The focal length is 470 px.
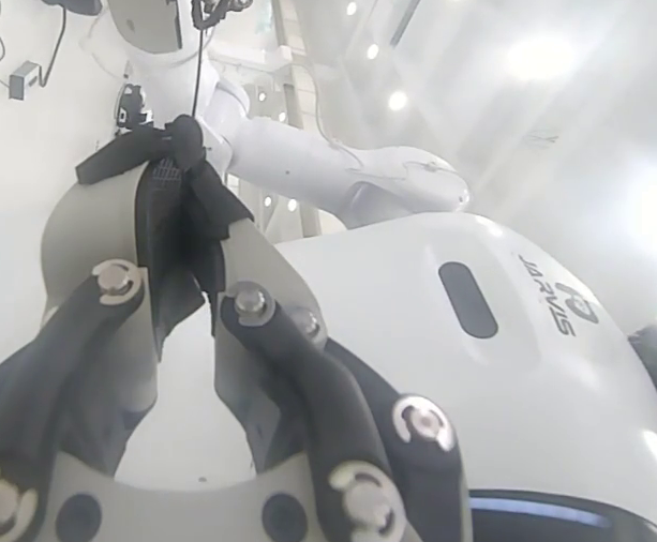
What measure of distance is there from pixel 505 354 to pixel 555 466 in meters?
0.07

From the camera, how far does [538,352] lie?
15.45 inches

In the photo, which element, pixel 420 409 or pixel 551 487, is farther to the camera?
pixel 551 487

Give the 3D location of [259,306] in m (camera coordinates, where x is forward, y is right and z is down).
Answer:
(0.092, -0.014, 0.006)

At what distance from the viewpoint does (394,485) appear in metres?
0.07

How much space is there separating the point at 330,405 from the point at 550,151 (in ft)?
16.50

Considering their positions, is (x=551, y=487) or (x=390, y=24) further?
(x=390, y=24)

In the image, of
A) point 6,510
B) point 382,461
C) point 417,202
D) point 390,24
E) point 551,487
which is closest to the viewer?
point 6,510

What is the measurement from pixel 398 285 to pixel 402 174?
0.22 meters

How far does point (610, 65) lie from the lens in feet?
14.06

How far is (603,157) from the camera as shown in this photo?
4.36 meters

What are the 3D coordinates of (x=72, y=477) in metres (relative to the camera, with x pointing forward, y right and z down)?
(0.062, -0.034, 0.027)

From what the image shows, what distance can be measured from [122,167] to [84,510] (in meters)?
0.08

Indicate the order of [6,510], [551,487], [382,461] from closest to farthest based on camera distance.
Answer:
1. [6,510]
2. [382,461]
3. [551,487]

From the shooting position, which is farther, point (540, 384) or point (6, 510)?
point (540, 384)

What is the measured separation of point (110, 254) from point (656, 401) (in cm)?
47.0

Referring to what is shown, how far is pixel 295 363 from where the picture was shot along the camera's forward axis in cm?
8.4

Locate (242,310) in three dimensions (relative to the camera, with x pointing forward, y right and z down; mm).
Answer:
(90, -17, 7)

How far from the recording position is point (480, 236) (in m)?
0.47

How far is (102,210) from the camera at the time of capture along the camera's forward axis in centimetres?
10.3

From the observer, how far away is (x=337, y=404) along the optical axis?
0.258ft

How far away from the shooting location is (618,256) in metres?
4.35

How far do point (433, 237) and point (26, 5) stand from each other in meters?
2.40
